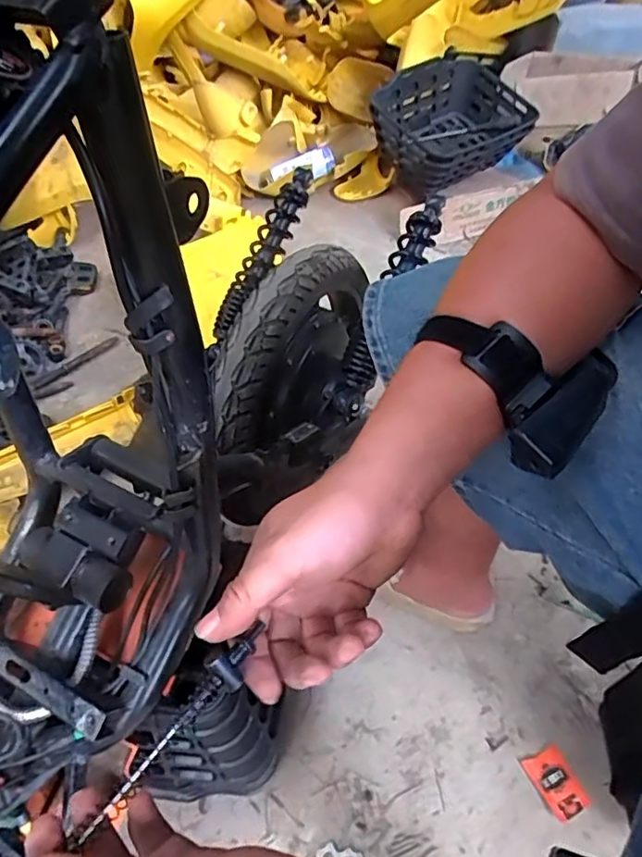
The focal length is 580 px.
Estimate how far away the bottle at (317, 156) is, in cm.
143.5
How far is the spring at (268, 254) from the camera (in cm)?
77.1
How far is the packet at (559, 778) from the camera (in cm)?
69.7
